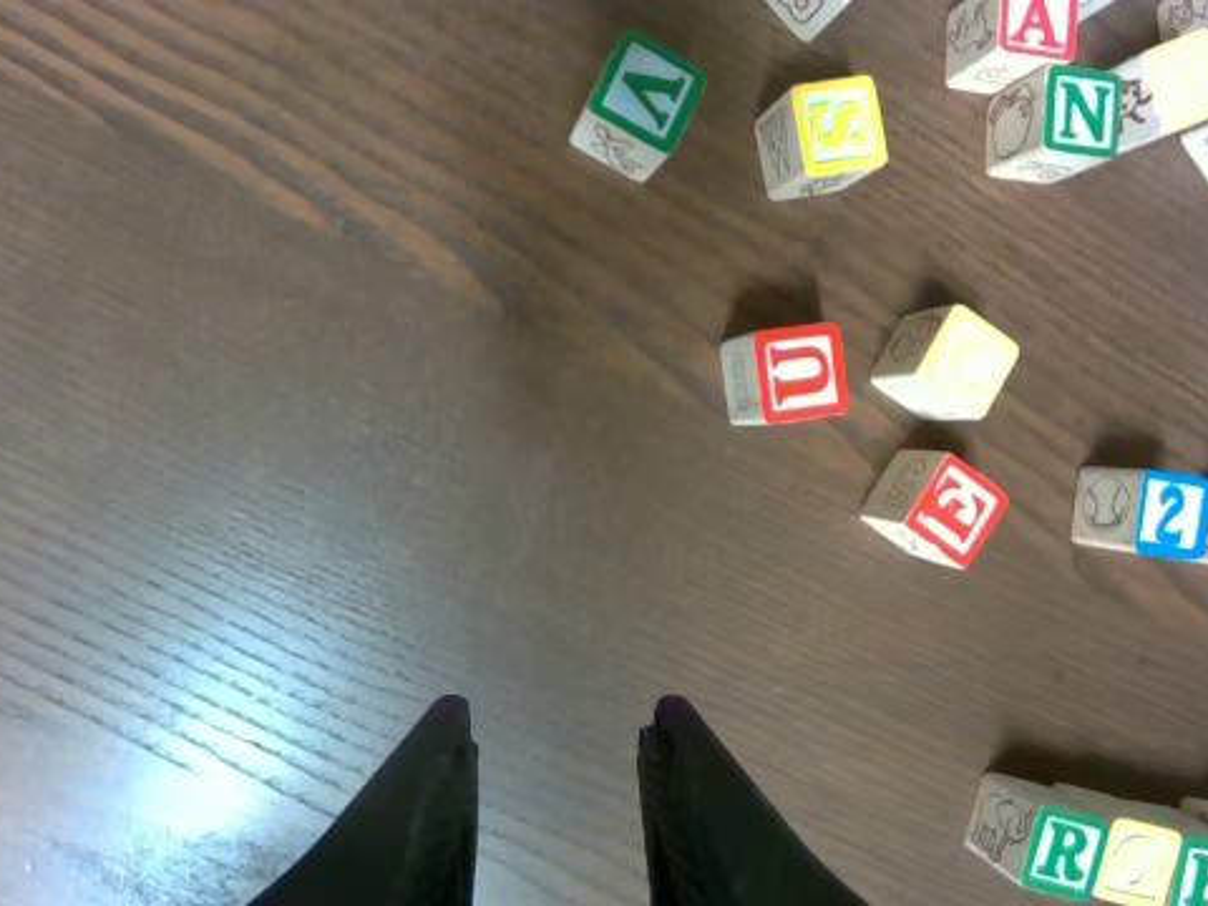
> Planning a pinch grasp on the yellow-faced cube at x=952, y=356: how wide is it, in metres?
0.038
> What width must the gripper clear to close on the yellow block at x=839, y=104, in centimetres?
2.9
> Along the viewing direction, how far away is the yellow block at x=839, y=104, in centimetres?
26.4
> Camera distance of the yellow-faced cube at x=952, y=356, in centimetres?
27.2
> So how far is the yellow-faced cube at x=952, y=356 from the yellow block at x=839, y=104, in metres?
0.091
